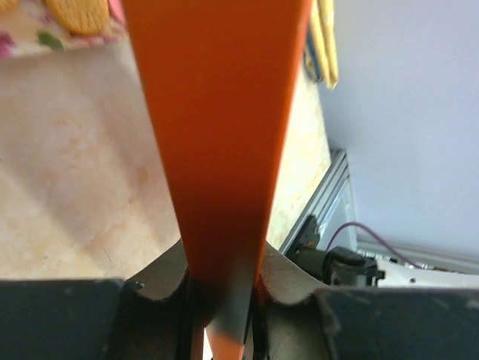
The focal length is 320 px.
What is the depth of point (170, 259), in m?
0.09
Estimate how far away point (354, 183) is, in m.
0.81
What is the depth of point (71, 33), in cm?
25.3
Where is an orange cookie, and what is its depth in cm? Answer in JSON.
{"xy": [80, 15], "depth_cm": 24.9}
